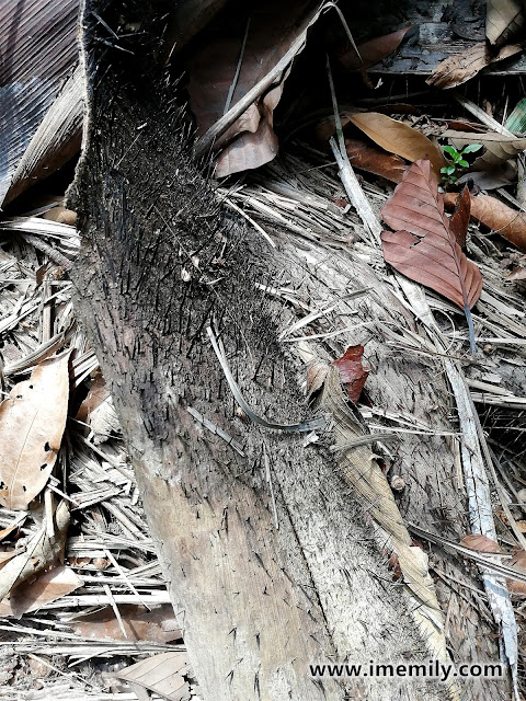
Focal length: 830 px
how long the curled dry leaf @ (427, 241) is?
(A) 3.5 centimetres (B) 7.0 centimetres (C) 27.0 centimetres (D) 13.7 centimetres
(D) 13.7 centimetres
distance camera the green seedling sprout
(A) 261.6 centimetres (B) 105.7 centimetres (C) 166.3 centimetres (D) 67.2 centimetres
(D) 67.2 centimetres
